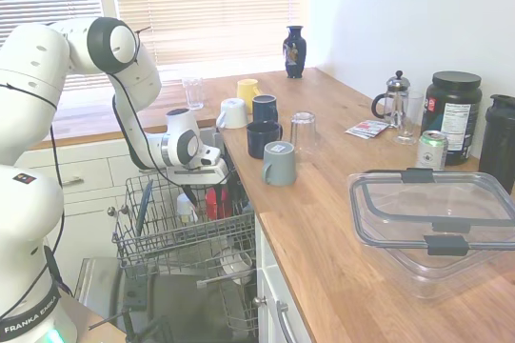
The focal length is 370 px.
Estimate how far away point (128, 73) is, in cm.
80.9
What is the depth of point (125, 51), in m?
0.684
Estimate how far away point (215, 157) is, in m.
1.114
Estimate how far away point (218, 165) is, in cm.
112.0
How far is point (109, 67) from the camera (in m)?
0.686
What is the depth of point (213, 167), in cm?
111.6
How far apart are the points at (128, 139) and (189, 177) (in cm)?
26.1
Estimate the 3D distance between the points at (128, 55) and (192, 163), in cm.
48.4
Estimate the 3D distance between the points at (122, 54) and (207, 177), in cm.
56.2
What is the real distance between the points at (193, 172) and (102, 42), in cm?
58.7
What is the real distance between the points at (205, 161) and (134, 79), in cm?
37.3
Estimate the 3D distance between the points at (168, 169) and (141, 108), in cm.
33.6
